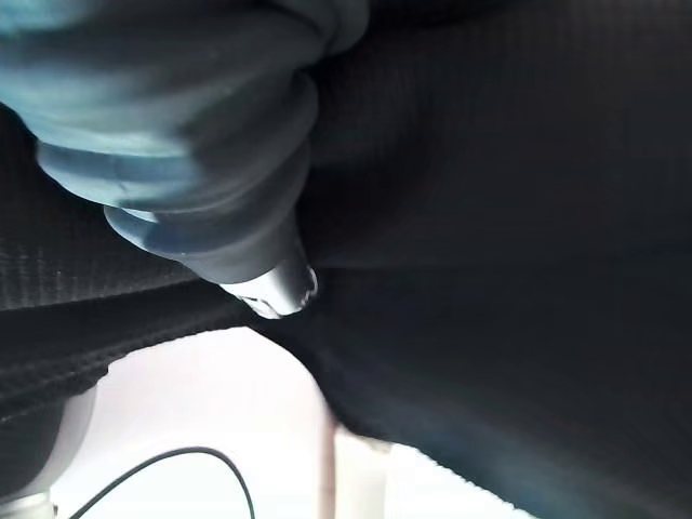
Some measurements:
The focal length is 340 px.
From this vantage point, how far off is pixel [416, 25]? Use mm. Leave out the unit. 62
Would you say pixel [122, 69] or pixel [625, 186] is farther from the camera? pixel [625, 186]
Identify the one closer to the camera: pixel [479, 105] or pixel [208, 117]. pixel [208, 117]
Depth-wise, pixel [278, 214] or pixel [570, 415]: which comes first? pixel [278, 214]
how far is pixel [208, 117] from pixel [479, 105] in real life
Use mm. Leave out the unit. 55
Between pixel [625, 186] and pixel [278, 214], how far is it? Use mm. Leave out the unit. 75
